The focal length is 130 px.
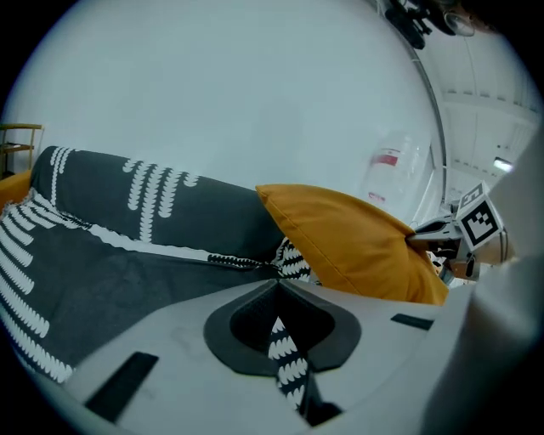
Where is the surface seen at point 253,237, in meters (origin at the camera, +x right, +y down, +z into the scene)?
(-0.081, 0.078, 0.511)

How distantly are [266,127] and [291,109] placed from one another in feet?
0.457

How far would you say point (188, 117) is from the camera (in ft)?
1.120

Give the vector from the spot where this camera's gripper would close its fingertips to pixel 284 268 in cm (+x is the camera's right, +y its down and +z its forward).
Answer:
(3.6, 15.4, 39.8)

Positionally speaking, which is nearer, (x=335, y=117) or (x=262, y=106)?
(x=262, y=106)

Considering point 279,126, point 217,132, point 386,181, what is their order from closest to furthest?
point 217,132
point 279,126
point 386,181

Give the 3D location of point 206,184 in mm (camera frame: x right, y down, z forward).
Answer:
(-246, -122, 427)

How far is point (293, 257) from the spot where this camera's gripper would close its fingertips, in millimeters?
418

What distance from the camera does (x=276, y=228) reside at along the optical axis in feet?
1.760

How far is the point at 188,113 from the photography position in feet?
1.097

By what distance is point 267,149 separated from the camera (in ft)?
1.599

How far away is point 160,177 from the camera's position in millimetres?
349

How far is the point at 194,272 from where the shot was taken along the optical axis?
361mm

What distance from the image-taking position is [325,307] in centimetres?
6.2

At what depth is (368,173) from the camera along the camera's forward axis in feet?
2.170

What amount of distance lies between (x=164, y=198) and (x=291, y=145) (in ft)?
1.751

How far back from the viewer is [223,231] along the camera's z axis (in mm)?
467

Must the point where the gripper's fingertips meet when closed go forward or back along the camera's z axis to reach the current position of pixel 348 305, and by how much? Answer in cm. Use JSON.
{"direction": "back", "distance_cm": 4.9}

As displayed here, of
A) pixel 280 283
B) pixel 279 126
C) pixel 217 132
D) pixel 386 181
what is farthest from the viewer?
pixel 386 181

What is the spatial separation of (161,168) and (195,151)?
14.1cm

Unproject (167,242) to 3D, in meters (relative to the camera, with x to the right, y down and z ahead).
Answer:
(-0.395, 0.091, 0.390)

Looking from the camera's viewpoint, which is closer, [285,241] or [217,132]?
[217,132]

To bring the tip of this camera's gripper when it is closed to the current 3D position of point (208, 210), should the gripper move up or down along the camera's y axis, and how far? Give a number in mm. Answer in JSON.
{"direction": "up", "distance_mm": 82}

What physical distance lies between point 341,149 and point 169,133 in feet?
2.540

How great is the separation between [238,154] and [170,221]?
1.166 feet

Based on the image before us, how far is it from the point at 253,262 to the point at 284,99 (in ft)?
2.251
